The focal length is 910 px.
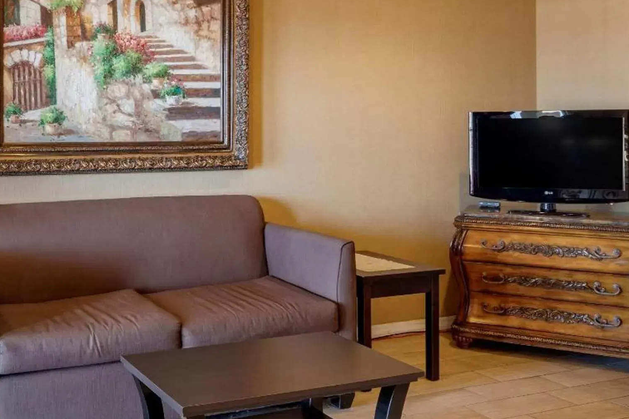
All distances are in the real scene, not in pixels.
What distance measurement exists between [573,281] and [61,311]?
2.46m

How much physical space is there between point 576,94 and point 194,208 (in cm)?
236

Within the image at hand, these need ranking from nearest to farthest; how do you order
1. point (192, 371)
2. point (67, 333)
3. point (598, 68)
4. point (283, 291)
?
point (192, 371) → point (67, 333) → point (283, 291) → point (598, 68)

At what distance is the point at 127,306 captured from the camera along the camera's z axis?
3657 millimetres

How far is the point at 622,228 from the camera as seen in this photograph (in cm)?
433

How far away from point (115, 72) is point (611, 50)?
2.69m

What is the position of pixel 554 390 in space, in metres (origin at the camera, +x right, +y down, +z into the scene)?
(1.10, 0.83, 4.13)

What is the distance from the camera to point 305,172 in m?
4.84

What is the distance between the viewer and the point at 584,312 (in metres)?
4.47

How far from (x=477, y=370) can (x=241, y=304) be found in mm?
1359

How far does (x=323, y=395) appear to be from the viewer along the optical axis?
261 cm

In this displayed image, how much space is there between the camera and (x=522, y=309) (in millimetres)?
4646

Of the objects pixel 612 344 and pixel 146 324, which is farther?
pixel 612 344

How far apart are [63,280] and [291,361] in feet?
4.90

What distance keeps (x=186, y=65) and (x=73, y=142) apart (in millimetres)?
673

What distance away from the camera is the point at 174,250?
4.24 metres

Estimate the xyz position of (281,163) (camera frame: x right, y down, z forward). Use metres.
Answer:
(-0.17, -0.24, 4.77)

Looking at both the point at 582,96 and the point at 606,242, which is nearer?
the point at 606,242

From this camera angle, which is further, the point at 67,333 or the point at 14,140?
the point at 14,140

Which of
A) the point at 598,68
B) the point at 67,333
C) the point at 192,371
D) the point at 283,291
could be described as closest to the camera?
the point at 192,371

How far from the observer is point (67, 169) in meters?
4.25

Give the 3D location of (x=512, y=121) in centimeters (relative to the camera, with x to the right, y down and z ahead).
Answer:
(105, -47, 478)

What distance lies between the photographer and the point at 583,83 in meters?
5.18
